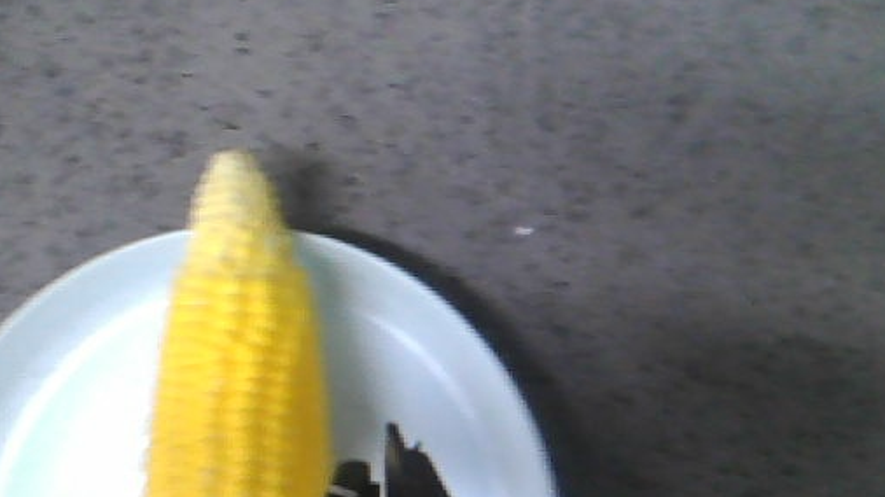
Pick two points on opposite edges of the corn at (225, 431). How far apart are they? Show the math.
True size ≈ 4.3 cm
Opposite edges: (153, 427), (328, 438)
Size in the image = √((328 - 153)² + (438 - 427)²) = 175 px
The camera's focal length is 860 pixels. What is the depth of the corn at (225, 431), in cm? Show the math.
Depth = focal length · true size / size in the image = 860 · 4.3 / 175 = 21.1 cm
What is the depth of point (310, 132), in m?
0.257
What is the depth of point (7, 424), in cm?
25.5
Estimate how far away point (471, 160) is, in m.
0.248
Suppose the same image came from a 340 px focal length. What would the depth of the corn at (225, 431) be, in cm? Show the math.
Depth = focal length · true size / size in the image = 340 · 4.3 / 175 = 8.4 cm
